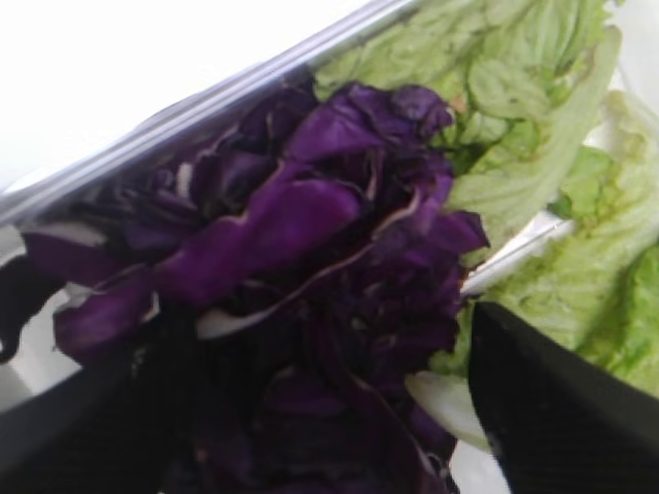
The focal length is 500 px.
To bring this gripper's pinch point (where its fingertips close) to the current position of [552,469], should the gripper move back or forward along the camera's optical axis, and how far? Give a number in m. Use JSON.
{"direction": "back", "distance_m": 0.040}

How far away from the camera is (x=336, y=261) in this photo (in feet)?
0.409

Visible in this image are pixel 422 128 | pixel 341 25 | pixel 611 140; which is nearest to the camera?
pixel 341 25

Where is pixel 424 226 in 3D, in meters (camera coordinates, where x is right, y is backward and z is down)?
(0.025, -0.135, 0.001)

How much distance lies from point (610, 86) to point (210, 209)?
0.123 metres

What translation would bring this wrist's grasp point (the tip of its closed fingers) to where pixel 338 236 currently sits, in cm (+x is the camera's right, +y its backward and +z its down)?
(0.1, 0.0, -2.5)

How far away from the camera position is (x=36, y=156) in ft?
0.437

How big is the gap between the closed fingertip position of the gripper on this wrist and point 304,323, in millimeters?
18

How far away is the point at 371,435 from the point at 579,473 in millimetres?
77

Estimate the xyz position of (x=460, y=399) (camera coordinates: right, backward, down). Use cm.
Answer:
(3.6, -14.0, 4.9)

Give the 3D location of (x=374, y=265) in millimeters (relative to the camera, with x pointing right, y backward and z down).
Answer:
(12, -139, 12)

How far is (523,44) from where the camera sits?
0.132 m

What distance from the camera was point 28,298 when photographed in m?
0.119

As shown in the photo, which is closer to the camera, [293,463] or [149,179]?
[149,179]

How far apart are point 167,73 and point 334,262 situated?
0.067 meters

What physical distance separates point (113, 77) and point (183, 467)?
0.102 m

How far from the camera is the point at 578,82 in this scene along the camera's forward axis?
140 mm

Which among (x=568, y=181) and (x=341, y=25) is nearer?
(x=341, y=25)

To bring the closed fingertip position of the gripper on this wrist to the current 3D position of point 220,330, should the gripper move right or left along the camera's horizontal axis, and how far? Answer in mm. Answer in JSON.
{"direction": "left", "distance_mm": 29}

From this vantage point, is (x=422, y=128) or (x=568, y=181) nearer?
(x=422, y=128)

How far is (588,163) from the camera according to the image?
15.3 centimetres

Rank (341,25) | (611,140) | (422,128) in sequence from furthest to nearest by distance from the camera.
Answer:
1. (611,140)
2. (422,128)
3. (341,25)

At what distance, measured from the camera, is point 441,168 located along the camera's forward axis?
135 mm

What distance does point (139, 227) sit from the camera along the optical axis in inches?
4.52

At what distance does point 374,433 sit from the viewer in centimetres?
14.1

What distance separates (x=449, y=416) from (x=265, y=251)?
0.233 feet
